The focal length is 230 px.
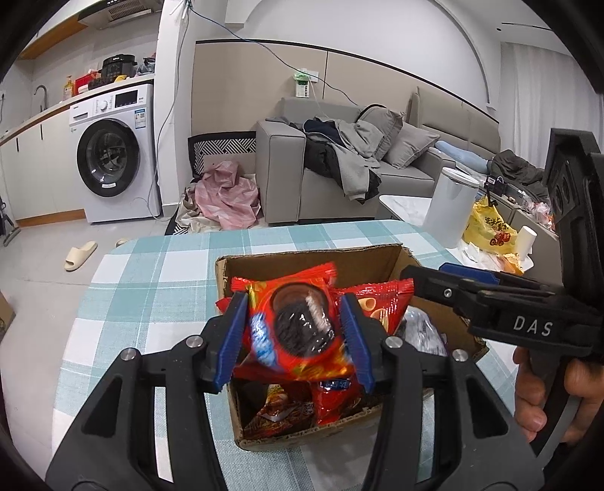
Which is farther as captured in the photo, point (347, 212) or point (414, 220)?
point (347, 212)

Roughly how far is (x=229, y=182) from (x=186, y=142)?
563 mm

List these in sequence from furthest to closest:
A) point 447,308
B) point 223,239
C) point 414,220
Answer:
1. point 414,220
2. point 223,239
3. point 447,308

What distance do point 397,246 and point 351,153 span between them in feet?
4.655

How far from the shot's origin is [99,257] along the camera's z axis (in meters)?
1.143

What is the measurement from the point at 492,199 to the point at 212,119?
2.300 meters

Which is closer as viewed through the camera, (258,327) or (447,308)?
(258,327)

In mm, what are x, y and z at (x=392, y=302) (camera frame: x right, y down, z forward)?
(79, 54, 172)

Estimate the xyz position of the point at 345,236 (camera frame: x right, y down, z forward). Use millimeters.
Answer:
(125, 0, 568)

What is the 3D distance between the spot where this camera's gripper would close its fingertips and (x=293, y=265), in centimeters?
14.3

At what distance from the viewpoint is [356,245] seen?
1.769 feet

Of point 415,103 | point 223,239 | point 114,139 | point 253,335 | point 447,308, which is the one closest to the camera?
point 253,335

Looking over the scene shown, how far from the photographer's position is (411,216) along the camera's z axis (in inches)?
39.39

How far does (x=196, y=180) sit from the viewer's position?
2060 millimetres

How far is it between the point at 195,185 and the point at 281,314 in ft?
6.739

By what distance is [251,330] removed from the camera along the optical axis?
105 millimetres

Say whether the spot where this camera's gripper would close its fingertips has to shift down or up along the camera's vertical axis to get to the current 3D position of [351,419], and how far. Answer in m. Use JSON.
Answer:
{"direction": "down", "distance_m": 0.087}

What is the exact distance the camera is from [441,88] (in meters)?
2.141

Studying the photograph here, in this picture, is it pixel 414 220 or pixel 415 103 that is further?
pixel 415 103

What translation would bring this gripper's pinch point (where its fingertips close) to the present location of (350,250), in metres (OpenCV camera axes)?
(0.070, -0.017, 0.158)

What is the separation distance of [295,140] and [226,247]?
3.497ft

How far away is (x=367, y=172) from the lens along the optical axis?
1525 millimetres

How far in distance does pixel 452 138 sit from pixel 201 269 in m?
3.299

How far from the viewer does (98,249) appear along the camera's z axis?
121.4cm

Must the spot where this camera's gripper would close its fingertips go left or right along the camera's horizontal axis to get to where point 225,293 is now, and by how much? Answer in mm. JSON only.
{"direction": "left", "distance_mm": 67}

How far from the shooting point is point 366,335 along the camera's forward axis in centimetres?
8.1

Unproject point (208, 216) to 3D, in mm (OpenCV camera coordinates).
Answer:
(-626, -143, 1591)
